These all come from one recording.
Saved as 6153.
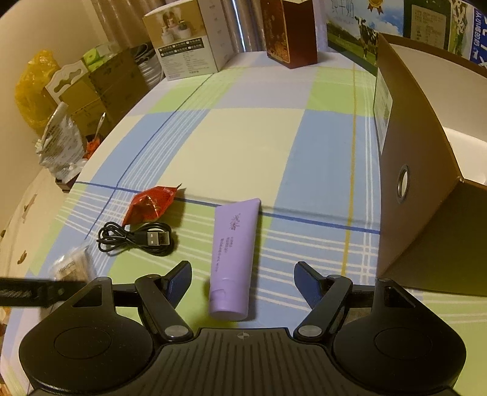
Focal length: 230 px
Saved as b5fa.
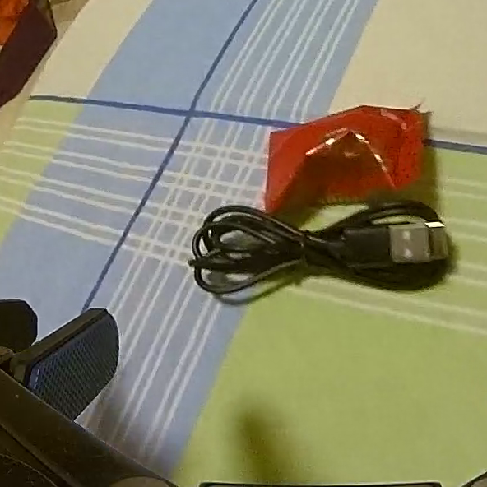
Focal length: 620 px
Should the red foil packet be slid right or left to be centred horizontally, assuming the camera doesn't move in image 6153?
right
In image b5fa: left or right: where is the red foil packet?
right
